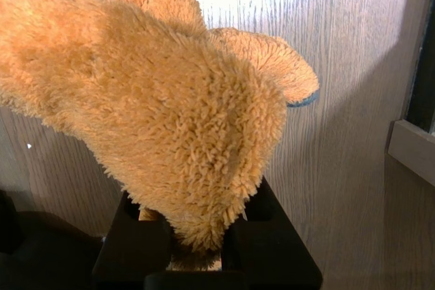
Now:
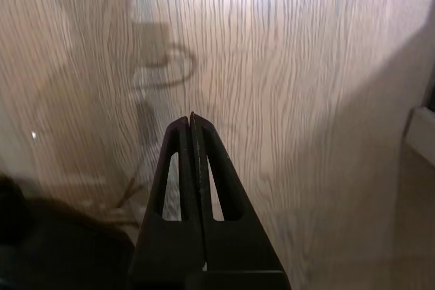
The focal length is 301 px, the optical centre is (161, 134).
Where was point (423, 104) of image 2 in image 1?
[402, 117]
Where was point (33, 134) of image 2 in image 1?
[28, 145]
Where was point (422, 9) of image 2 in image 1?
[393, 29]
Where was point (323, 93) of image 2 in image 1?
[308, 106]
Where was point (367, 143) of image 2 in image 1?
[353, 154]
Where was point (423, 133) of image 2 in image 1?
[403, 143]
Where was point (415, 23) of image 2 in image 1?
[388, 41]
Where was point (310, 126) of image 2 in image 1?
[297, 137]
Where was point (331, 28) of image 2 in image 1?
[312, 44]
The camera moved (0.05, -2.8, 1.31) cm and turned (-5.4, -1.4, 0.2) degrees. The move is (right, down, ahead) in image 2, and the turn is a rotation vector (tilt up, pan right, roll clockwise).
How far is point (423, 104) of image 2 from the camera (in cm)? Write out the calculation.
Same point in image 1: (402, 117)
Lens distortion: too large to triangulate
Depth by eye ≈ 43.9 cm
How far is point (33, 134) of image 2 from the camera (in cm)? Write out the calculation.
Same point in image 1: (28, 145)
Lens distortion: small
Corrected for the turn = (28, 145) rotated by (5.4, 1.4, -0.2) degrees = (37, 117)
Disparity in y = 117 − 134 = -17 px
Pixels from centre = 117 − 134 = -17 px
Depth = (focal length × move down − pixels from centre × move ahead) / disparity = (301 × (-2.8) − (-17) × 1.31) / (-17) = (-842.8 − (-22.27)) / (-17) = -820.53 / (-17) = 48.3 cm
